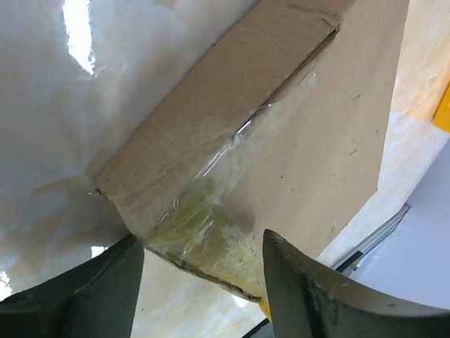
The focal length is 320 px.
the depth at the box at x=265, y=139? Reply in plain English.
Its depth is about 4.4 in.
